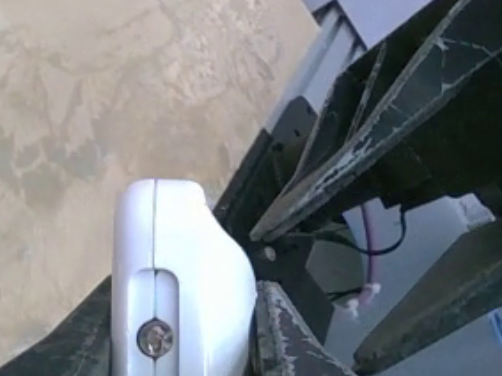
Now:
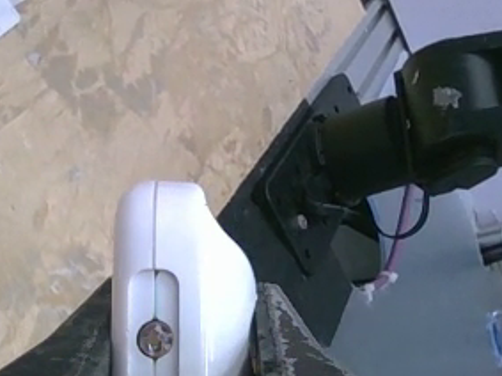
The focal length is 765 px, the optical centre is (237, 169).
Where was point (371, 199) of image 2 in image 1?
[346, 215]
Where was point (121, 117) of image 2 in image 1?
[67, 187]
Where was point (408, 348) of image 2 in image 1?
hidden
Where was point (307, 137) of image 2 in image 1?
[267, 168]
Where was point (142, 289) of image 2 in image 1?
moved
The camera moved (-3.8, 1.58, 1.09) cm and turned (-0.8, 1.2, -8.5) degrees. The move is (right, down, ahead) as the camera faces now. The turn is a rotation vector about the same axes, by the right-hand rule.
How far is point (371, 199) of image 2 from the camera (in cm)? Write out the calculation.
Match in image 1: (346, 215)
Lens distortion: small
With the camera's turn undone = (346, 215) rotated by (0.8, -1.2, 8.5) degrees = (322, 219)
Disparity in x = 322 - 371 = -49 px
Pixels from centre = 322 - 237 = 85 px
Depth = (focal length · move right - pixels from centre · move ahead) / disparity = (765 · (-3.8) - 85 · 1.09) / (-49) = (-2907 - 92.65) / (-49) = -2999.65 / (-49) = 61.2 cm
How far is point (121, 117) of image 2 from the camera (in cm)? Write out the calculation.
Match in image 1: (67, 187)
Lens distortion: small
With the camera's turn undone = (67, 187) rotated by (0.8, -1.2, 8.5) degrees = (50, 150)
Disparity in x = 50 - 121 = -71 px
Pixels from centre = 50 - 237 = -187 px
Depth = (focal length · move right - pixels from centre · move ahead) / disparity = (765 · (-3.8) - (-187) · 1.09) / (-71) = (-2907 - (-203.83)) / (-71) = -2703.17 / (-71) = 38.1 cm
